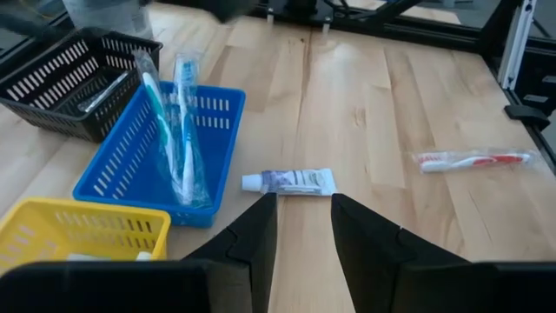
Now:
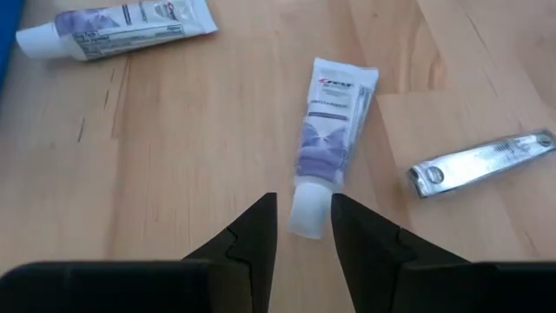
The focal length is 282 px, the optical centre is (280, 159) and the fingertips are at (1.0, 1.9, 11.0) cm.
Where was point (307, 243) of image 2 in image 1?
out of view
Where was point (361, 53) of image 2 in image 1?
[418, 228]
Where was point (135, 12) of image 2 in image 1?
[299, 177]
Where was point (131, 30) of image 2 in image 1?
[296, 187]
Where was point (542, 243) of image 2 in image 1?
out of view
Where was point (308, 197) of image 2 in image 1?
out of view
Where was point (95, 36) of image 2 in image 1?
[278, 187]
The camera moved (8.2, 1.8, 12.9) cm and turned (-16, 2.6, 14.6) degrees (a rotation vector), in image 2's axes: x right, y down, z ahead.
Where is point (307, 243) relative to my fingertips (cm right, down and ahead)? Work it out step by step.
Match in image 1: out of view, so can't triangulate
Depth ≈ 12.4 cm
Right of the camera = (x - centre x) * depth / focal length = (307 - 280) * 12.4 / 282 = 1.2 cm
Down from the camera = (y - centre y) * depth / focal length = (243 - 159) * 12.4 / 282 = 3.7 cm
Offset = (right, down, depth) - fingertips = (1.2, 3.7, 12.4) - (1.0, 1.9, 11.0) = (0.2, 1.8, 1.4) cm
Would closing now pinch that exact spot? no
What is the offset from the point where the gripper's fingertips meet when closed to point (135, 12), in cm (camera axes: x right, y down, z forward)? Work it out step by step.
Match in image 1: (299, 177)
Lens distortion: small
Without the rotation = (299, 177) rotated by (16, -2.6, -14.6) degrees = (280, 94)
Parallax in x = 280 - 135 = 145 px
Pixels from centre = 280 - 280 = 0 px
Depth = (focal length * move right - pixels from centre * move ahead) / parallax = (282 * 8.2 - 0 * 12.9) / 145 = (2312.4 - 0) / 145 = 2312.4 / 145 = 15.9 cm
Right of the camera ≈ -8.3 cm
Down from the camera ≈ -8.4 cm
Offset = (right, down, depth) - fingertips = (-8.3, -8.4, 15.9) - (1.0, 1.9, 11.0) = (-9.3, -10.3, 4.9) cm
Would closing now pinch that exact spot? no
